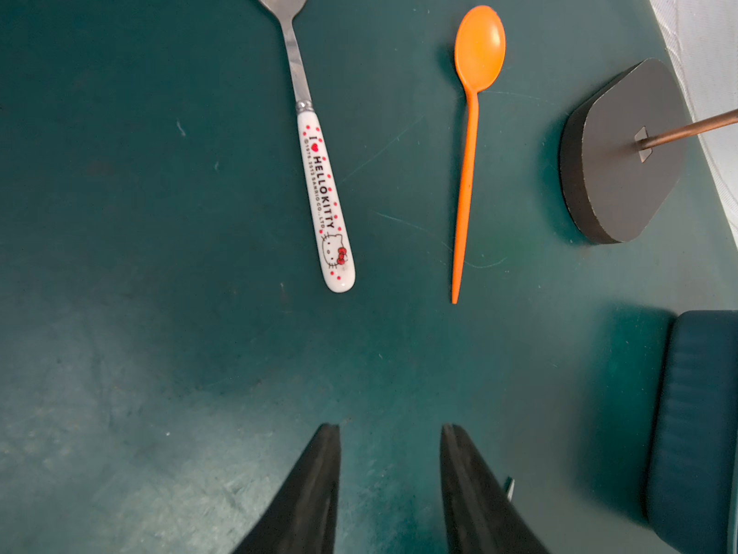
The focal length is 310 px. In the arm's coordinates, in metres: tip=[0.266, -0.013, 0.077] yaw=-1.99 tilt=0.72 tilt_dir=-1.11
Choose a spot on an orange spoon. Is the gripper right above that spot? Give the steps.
Orange spoon: at (481, 29)
Going straight down, the gripper lands at: (325, 386)
Error right in the picture: about 0.092 m
Error up in the picture: about 0.196 m
Picture right, in the arm's axes = (cos(yaw), sin(yaw)) = (cos(-1.99), sin(-1.99)) = (-0.407, -0.913)
Picture up, in the arm's axes = (-sin(yaw), cos(yaw)) = (0.913, -0.407)
Move = error right * picture right + error up * picture up = 0.092 * (-0.407, -0.913) + 0.196 * (0.913, -0.407) = (0.142, -0.164) m
Target = tip + move = (0.266, -0.013) + (0.142, -0.164) = (0.408, -0.177) m
Distance to move = sqrt(0.142^2 + (-0.164)^2) = 0.217 m
Lined up (within 0.02 m)? 0.217 >= 0.02, so no
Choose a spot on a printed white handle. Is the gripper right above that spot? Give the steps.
Printed white handle: at (330, 231)
Going straight down, the gripper lands at: (325, 386)
Error right in the picture: about -0.002 m
Error up in the picture: about 0.070 m
Picture right, in the arm's axes = (cos(yaw), sin(yaw)) = (cos(-1.99), sin(-1.99)) = (-0.407, -0.913)
Picture up, in the arm's axes = (-sin(yaw), cos(yaw)) = (0.913, -0.407)
Move = error right * picture right + error up * picture up = -0.002 * (-0.407, -0.913) + 0.070 * (0.913, -0.407) = (0.065, -0.027) m
Target = tip + move = (0.266, -0.013) + (0.065, -0.027) = (0.331, -0.040) m
Distance to move = sqrt(0.065^2 + (-0.027)^2) = 0.070 m
Lined up (within 0.02 m)? 0.070 >= 0.02, so no
